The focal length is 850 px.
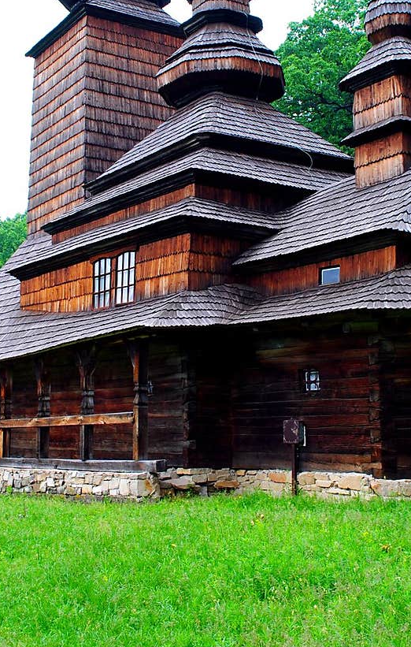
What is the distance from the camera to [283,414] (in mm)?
13616

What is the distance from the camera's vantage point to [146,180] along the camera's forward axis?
1686 cm

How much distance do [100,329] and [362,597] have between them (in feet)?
28.1

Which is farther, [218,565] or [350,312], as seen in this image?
[350,312]

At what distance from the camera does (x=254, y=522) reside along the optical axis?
9846 millimetres

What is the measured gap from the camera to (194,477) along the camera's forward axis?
45.3 feet

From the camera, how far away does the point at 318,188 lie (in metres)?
17.0

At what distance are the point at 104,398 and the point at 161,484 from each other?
3.57m

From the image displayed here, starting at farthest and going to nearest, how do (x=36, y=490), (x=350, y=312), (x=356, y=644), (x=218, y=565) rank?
1. (x=36, y=490)
2. (x=350, y=312)
3. (x=218, y=565)
4. (x=356, y=644)

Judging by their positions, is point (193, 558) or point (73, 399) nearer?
point (193, 558)

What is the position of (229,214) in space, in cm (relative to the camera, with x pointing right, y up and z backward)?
(43, 195, -1516)

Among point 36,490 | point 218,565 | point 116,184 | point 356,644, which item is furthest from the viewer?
point 116,184

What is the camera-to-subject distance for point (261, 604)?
6848 mm

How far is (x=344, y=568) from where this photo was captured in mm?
7404

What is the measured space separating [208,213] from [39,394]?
4862mm

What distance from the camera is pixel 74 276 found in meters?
18.2

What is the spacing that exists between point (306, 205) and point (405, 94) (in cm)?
286

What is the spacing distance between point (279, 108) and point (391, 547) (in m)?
24.8

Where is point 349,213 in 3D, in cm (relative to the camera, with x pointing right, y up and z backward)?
(229, 175, -1349)

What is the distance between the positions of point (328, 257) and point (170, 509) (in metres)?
4.65

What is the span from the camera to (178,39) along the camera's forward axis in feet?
74.3

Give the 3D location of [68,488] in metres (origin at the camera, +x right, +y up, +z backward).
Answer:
(-2.34, -2.81, -14.83)

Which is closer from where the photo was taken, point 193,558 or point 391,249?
point 193,558
